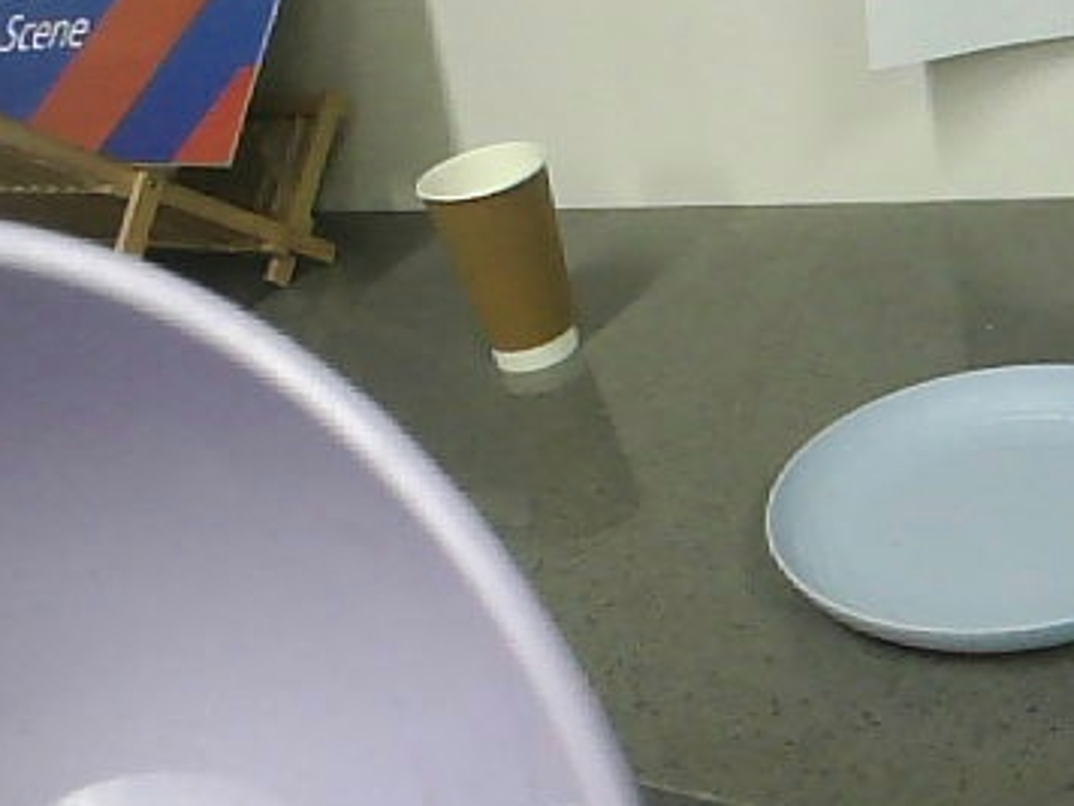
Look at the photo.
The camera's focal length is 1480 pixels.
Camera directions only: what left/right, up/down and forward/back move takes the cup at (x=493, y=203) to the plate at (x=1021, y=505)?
Right: 28.3 centimeters, then down: 19.5 centimeters, then back: 19.9 centimeters.
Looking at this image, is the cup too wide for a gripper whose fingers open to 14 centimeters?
No.
